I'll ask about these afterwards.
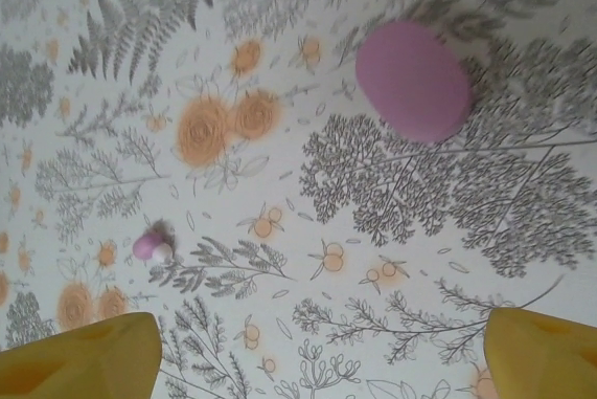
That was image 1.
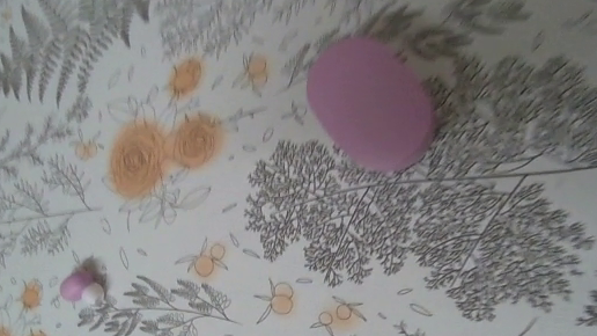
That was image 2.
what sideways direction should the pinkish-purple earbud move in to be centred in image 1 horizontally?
Right.
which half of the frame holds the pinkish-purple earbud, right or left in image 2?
Left.
